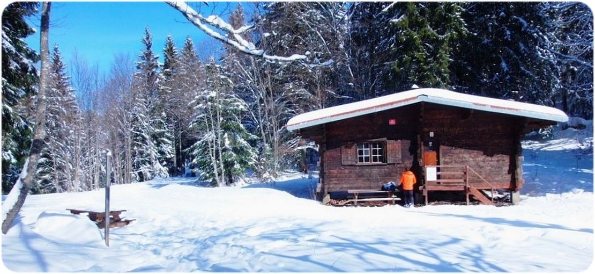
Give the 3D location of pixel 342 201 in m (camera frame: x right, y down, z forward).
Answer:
(1.76, 2.49, 15.08)

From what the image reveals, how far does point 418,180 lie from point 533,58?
11483 millimetres

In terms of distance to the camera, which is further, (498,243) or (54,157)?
(54,157)

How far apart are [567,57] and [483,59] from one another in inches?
185

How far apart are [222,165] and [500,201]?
1731 cm

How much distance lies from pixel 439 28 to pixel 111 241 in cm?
1862

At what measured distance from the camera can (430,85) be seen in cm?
1959

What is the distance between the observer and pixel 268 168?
25.6 metres

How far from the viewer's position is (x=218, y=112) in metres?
26.6

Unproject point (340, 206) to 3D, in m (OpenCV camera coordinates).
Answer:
(1.53, 2.49, 13.90)

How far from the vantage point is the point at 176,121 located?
125ft

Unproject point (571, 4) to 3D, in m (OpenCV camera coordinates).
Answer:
(10.79, -5.20, 15.25)

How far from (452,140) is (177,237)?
10376mm

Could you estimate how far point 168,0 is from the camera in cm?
524

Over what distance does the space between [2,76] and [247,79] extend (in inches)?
712

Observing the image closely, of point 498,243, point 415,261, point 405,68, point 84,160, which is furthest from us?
point 84,160

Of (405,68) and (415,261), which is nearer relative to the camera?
(415,261)

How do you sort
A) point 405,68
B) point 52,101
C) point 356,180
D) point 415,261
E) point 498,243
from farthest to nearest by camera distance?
point 52,101, point 405,68, point 356,180, point 498,243, point 415,261

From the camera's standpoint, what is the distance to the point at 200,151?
2852 centimetres

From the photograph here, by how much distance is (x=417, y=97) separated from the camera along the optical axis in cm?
1338

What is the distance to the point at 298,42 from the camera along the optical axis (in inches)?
788

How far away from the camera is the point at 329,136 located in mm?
14977

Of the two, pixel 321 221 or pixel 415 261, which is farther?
pixel 321 221
